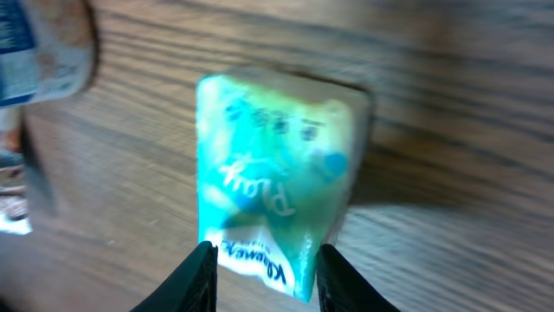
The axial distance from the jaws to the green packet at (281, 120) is 1.0 cm.
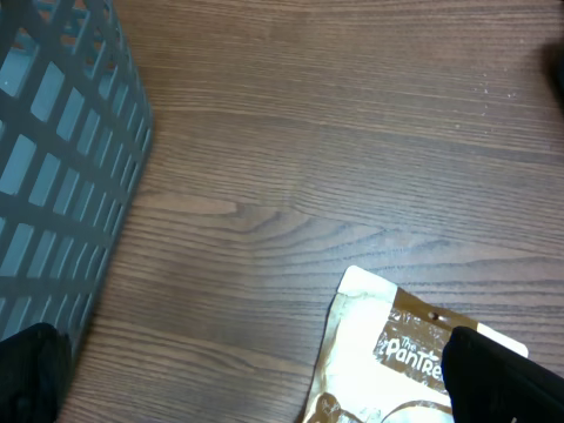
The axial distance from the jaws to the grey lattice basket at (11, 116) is 9.4 cm.
